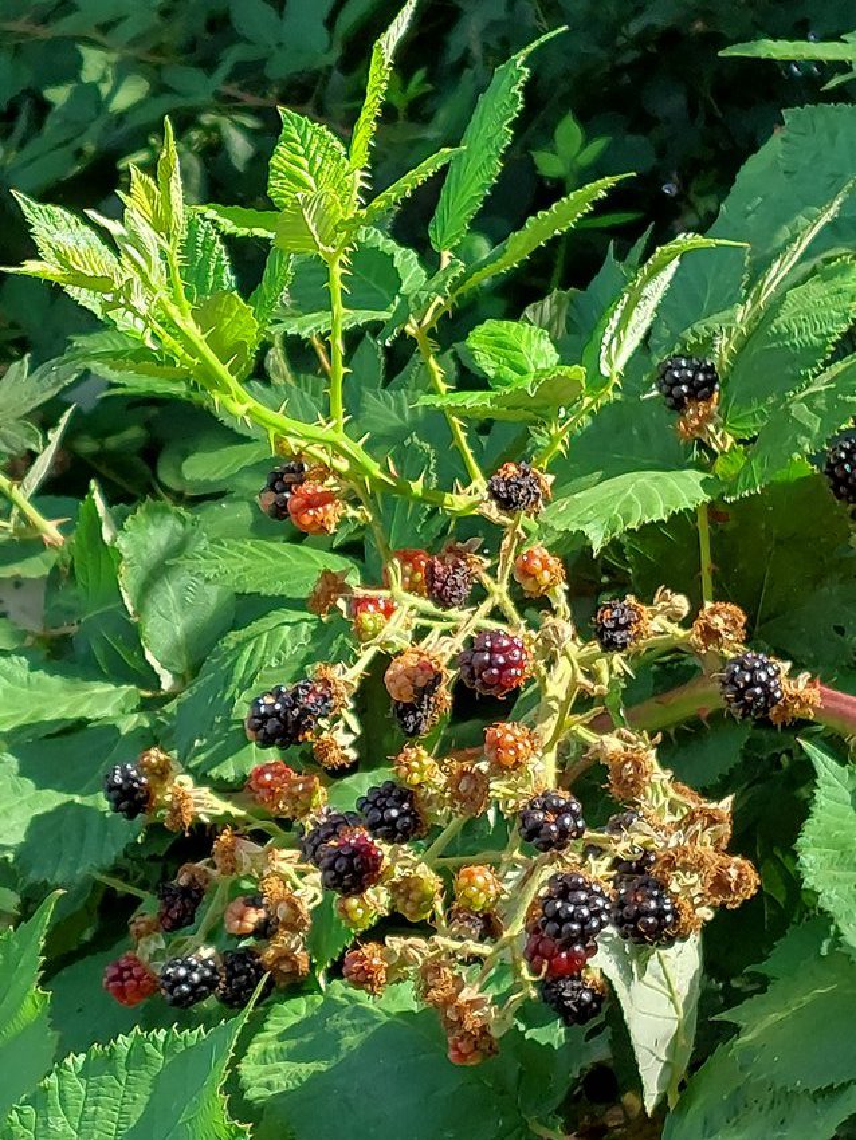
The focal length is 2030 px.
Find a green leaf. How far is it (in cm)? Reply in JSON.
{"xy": [482, 150], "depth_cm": 58.4}
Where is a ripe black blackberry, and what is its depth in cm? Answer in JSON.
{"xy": [289, 714], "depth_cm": 54.5}
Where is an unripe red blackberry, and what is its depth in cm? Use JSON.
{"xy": [494, 663], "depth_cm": 52.7}
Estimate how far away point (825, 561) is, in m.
0.622
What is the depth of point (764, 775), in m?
0.640
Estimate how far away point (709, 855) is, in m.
0.510
